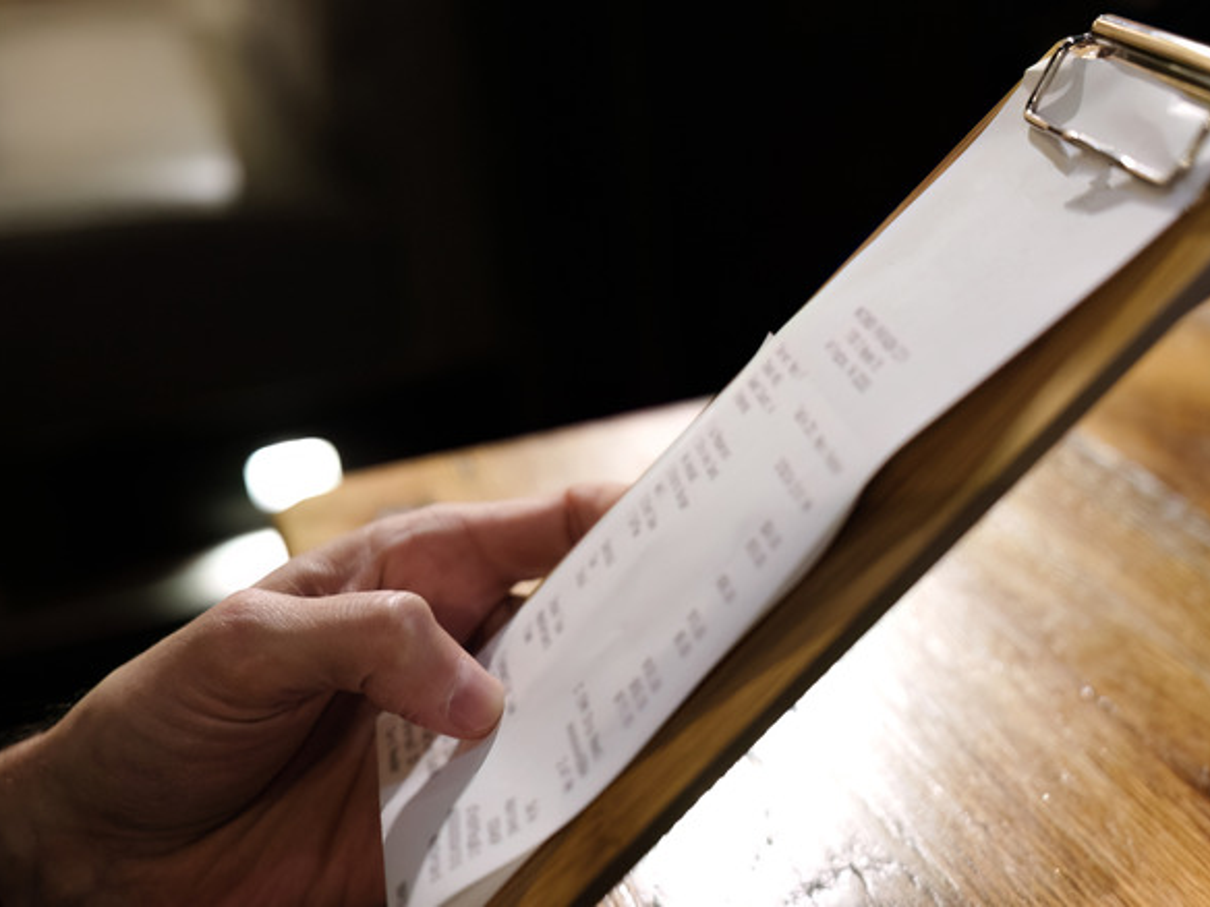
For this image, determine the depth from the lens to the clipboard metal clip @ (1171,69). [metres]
0.340 m
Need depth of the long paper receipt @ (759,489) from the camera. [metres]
0.351 m
